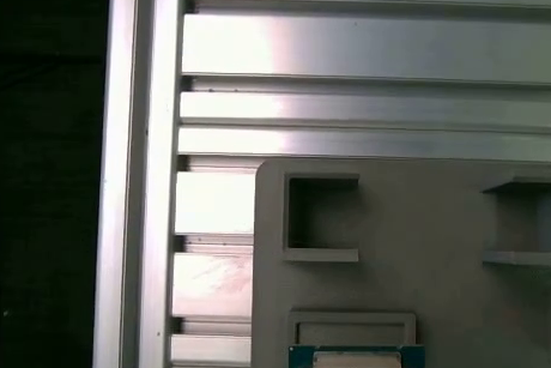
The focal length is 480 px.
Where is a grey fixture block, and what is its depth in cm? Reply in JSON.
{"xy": [543, 209], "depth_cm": 22.0}
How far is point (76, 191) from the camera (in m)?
1.066
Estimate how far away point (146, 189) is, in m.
0.235
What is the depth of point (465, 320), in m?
0.225
